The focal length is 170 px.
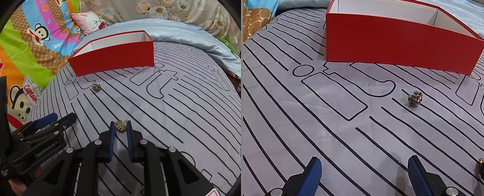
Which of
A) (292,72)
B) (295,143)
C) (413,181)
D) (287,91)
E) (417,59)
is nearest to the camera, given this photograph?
(413,181)

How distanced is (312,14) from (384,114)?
0.317 metres

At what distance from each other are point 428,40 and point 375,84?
0.300ft

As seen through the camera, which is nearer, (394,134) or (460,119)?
(394,134)

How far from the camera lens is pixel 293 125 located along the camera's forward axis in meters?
0.141

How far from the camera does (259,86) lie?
169 millimetres

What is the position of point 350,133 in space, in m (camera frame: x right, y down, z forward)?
(-0.011, 0.030, 0.142)

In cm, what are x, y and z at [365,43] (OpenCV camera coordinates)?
(0.3, -6.6, 20.1)

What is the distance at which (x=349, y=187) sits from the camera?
4.33 inches

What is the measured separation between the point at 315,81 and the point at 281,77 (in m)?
0.044

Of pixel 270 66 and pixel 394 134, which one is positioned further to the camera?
pixel 270 66

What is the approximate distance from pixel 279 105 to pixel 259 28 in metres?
0.287

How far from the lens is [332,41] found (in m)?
0.195

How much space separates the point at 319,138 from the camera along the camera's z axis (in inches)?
5.34

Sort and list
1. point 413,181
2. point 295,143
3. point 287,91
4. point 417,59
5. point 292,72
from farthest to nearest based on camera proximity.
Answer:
point 417,59, point 292,72, point 287,91, point 295,143, point 413,181

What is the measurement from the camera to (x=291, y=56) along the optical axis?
0.217 m

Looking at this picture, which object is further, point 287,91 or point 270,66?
point 270,66

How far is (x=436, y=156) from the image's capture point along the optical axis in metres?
0.134

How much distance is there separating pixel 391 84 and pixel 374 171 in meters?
0.104

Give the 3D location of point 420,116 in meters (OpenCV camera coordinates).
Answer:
(0.058, 0.019, 0.165)

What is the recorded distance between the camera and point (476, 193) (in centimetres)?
10.9

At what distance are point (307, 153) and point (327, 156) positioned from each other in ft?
0.052

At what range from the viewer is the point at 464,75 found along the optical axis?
23.5cm
